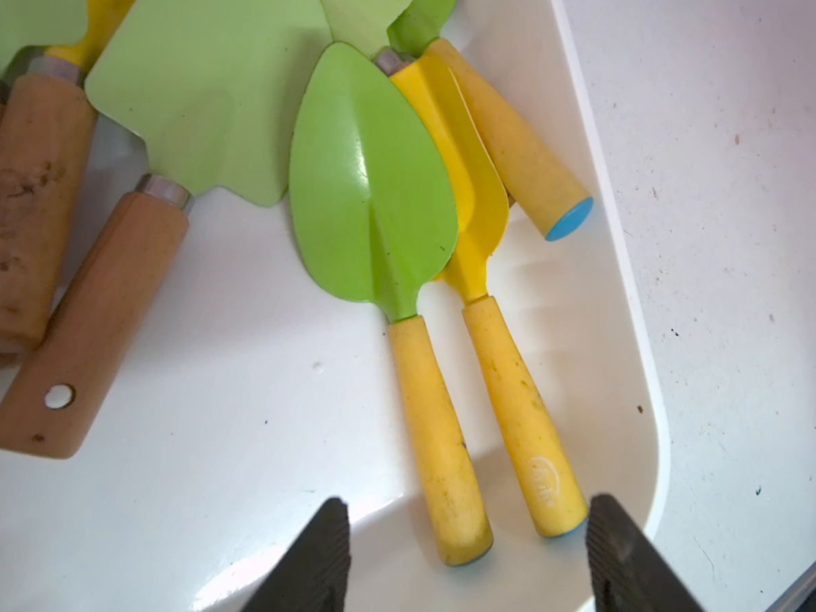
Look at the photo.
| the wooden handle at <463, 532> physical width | 2cm |
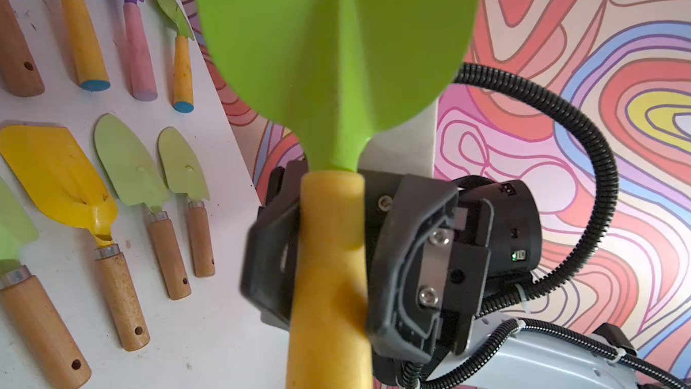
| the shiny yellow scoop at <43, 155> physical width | 5cm |
